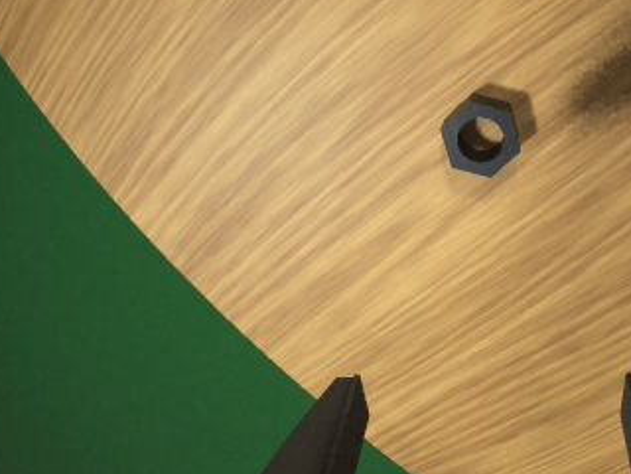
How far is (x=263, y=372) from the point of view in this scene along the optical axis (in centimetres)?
153.3

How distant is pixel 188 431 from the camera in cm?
177.4

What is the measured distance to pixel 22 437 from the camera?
7.259 ft

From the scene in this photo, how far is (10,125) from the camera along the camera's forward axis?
143.2cm

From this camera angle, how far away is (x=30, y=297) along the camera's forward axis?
5.643ft

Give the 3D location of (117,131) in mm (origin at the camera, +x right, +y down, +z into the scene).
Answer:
(-94, -46, 256)

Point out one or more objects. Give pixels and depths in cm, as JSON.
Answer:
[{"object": "nut", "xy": [472, 155], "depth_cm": 20.2}]

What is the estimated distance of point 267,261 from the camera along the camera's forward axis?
262 mm

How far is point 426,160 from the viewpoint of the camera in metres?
0.217

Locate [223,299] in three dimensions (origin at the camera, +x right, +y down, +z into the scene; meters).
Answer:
(-0.046, 0.030, 0.281)

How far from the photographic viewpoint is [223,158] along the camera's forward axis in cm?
24.5
